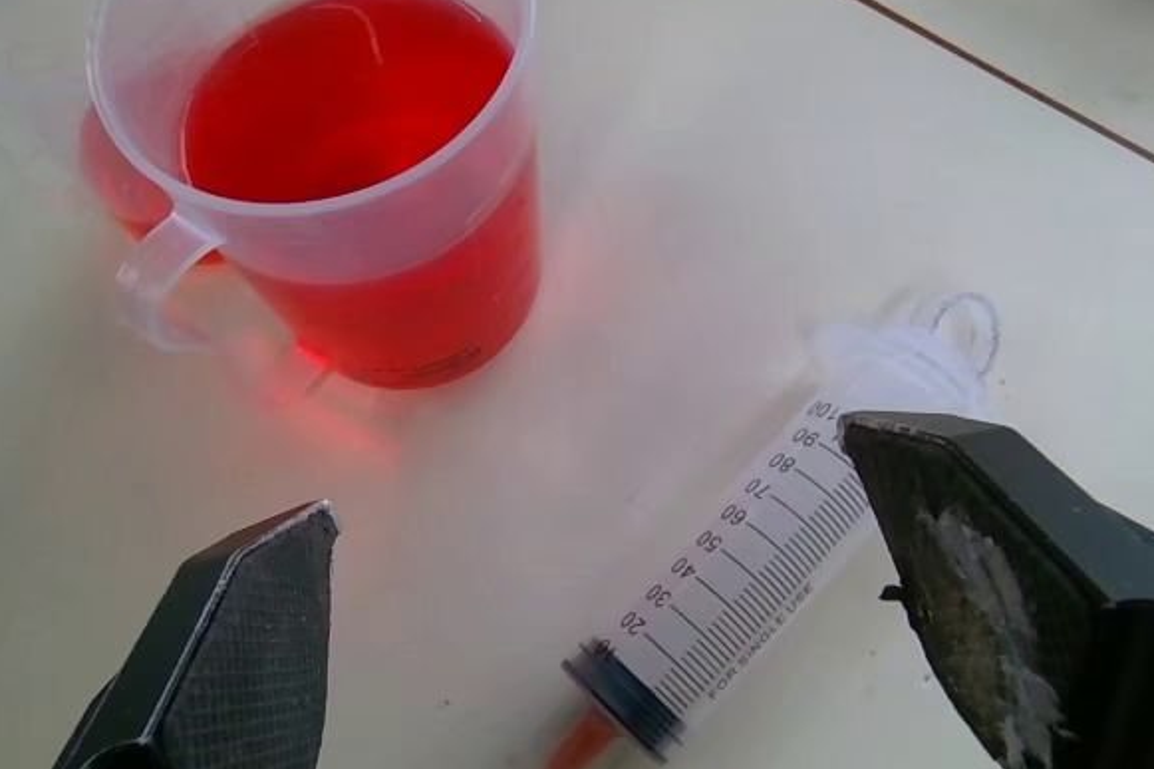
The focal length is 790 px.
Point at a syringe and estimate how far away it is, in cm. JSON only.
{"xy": [791, 521], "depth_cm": 21.2}
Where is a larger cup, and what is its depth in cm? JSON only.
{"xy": [402, 281], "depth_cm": 15.9}
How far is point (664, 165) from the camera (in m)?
0.242
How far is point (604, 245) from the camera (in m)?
0.236
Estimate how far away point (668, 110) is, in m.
0.247
